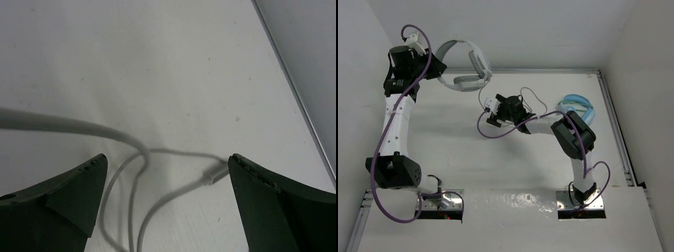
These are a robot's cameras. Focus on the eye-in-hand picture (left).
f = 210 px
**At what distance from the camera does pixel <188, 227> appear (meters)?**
0.228 m

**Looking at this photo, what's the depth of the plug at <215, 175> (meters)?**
0.259 m

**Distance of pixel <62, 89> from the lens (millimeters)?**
204 mm

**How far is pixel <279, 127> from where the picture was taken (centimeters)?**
33.7 cm

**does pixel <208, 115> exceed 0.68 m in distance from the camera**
No

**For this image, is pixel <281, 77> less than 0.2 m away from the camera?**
No

